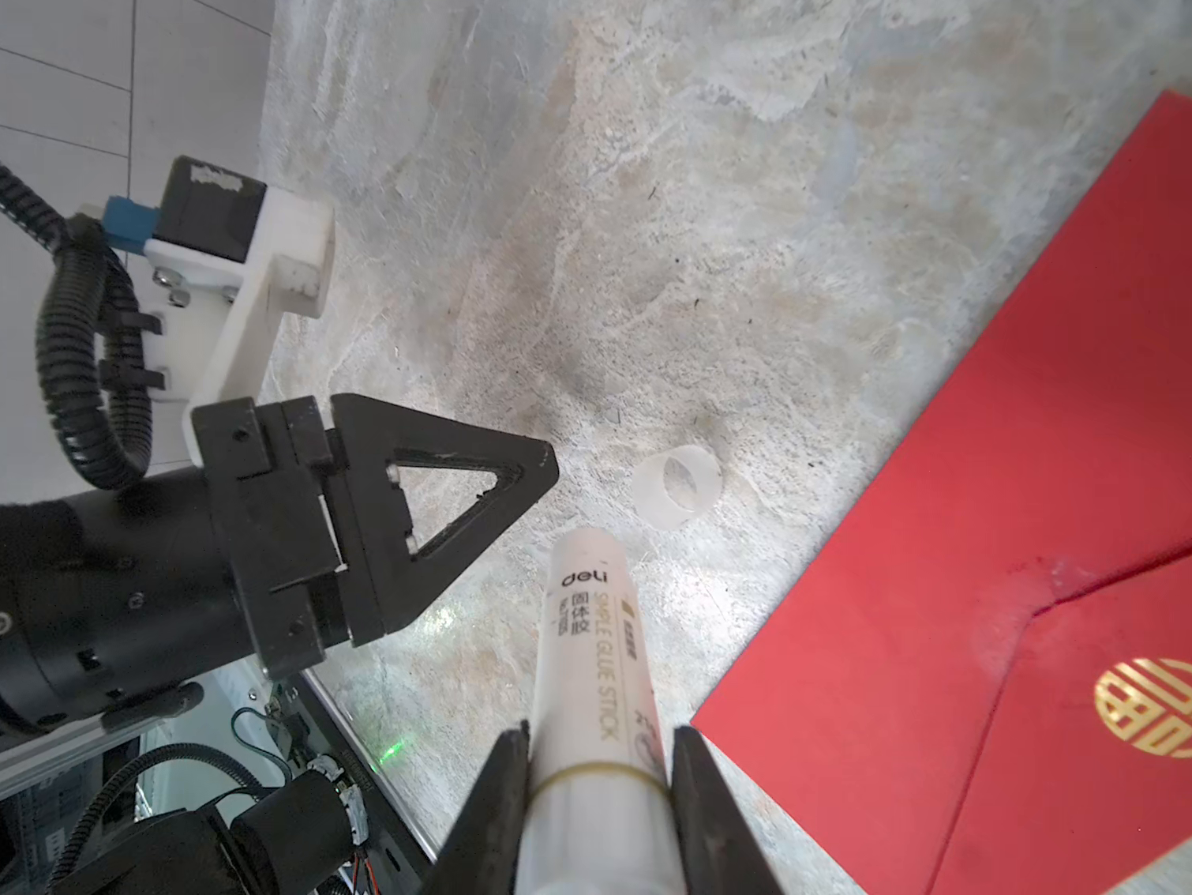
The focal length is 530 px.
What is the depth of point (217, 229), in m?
0.16
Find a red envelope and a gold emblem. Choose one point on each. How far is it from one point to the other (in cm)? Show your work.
Red envelope: at (1147, 415), depth ≈ 13.1 cm
Gold emblem: at (1163, 702), depth ≈ 13.6 cm
Gap in the image plane ≈ 6.9 cm
Depth gap = 13.6 - 13.1 = 0.5 cm
Straight-line distance = √(gap in the image plane² + depth gap²) = √(6.9² + 0.5²) = 6.9 cm
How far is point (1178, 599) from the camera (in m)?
0.13
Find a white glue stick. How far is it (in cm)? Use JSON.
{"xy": [600, 827], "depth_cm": 7.0}
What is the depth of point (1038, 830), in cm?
15.5
